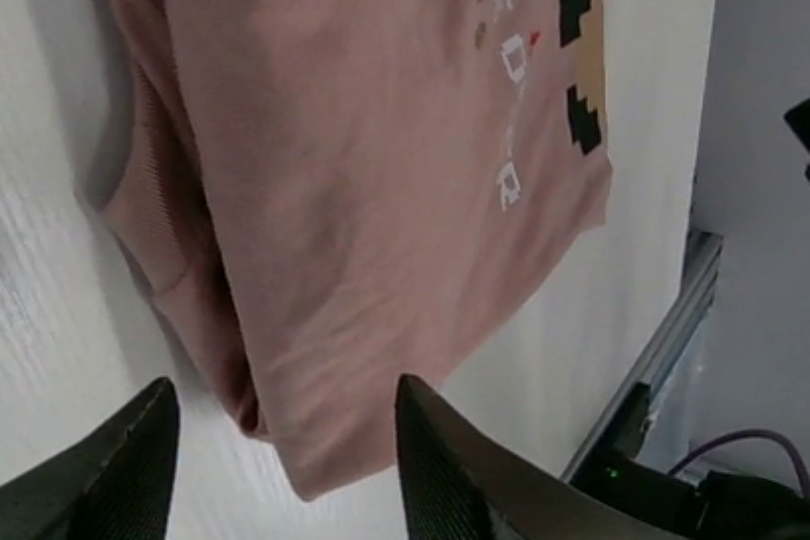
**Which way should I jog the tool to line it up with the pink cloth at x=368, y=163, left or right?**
right

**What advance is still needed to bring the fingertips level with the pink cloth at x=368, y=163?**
4.6 cm

